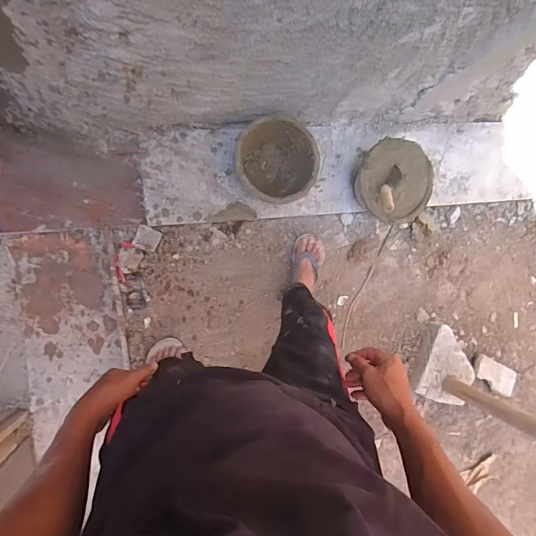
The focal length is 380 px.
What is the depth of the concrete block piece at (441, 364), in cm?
141.8
